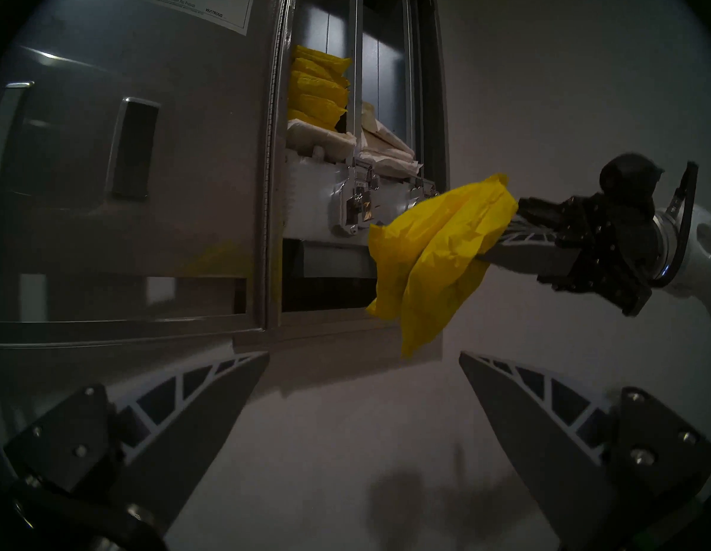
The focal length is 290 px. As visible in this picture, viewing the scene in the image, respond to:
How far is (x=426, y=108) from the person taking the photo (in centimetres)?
46.1

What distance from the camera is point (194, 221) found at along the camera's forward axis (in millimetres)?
250

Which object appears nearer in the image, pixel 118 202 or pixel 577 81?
pixel 118 202

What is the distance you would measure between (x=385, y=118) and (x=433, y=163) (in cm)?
11.7

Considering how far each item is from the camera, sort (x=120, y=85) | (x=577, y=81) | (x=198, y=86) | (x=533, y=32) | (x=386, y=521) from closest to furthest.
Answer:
(x=120, y=85), (x=198, y=86), (x=386, y=521), (x=577, y=81), (x=533, y=32)

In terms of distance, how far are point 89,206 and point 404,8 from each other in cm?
58.8

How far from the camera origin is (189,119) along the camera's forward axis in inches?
9.57

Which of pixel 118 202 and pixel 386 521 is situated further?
pixel 386 521

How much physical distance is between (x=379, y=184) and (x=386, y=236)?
256 millimetres

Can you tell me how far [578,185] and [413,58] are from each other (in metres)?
0.418

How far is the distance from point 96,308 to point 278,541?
36.4cm

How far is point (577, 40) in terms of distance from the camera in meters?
0.500

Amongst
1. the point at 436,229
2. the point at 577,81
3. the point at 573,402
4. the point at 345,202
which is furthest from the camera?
the point at 577,81

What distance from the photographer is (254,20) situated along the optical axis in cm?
28.0

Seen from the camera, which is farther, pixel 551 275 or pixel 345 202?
pixel 345 202

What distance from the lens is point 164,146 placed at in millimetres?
229

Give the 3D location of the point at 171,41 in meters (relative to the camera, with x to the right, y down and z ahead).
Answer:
(-0.175, -0.220, 0.222)

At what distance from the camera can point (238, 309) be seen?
0.956 ft

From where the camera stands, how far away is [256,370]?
0.104 m

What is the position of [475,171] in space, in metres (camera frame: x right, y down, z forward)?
(0.263, -0.229, 0.608)

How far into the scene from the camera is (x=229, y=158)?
27.1 centimetres

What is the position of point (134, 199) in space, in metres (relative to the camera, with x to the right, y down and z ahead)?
(-0.180, -0.062, 0.215)

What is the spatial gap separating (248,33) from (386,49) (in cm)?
32.2
